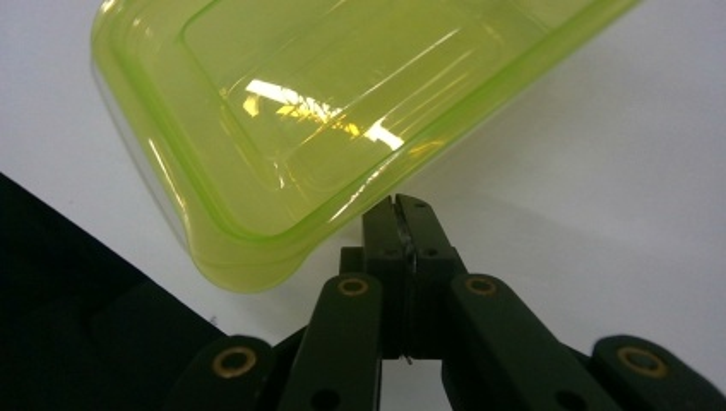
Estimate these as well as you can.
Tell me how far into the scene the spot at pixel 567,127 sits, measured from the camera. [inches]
The spot at pixel 567,127 is at a depth of 5.8 in.
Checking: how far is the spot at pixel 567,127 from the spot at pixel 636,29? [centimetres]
The actual distance between the spot at pixel 567,127 and the spot at pixel 636,29 is close to 5.1 cm.
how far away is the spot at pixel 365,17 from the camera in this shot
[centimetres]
The z-distance from the camera to the spot at pixel 365,17 is 17.3 cm.
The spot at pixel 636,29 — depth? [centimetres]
From the lens, the spot at pixel 636,29 is about 15.1 cm away.
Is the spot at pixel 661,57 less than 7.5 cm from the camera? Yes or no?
No
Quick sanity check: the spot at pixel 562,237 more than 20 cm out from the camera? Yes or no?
No
